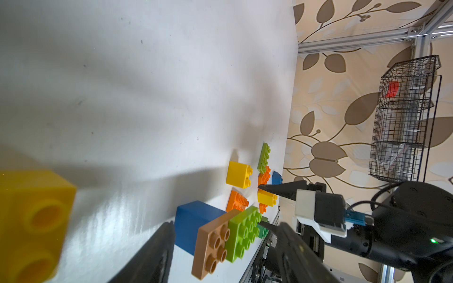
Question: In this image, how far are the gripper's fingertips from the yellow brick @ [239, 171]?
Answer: Approximately 0.132 metres

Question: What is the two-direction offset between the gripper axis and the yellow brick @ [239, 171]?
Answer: Right: 0.020 metres and down: 0.050 metres

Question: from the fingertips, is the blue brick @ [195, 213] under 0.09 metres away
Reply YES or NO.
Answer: YES

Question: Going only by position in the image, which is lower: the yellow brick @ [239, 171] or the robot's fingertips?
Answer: The robot's fingertips

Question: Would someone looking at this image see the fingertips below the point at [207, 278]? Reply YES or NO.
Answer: NO

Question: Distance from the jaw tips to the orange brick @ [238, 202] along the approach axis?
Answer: Approximately 0.124 metres

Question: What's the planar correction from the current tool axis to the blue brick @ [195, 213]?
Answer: Left: 0.027 metres and down: 0.032 metres

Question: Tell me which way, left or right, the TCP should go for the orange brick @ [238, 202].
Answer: Right

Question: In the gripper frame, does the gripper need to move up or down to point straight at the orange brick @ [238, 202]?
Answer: Down

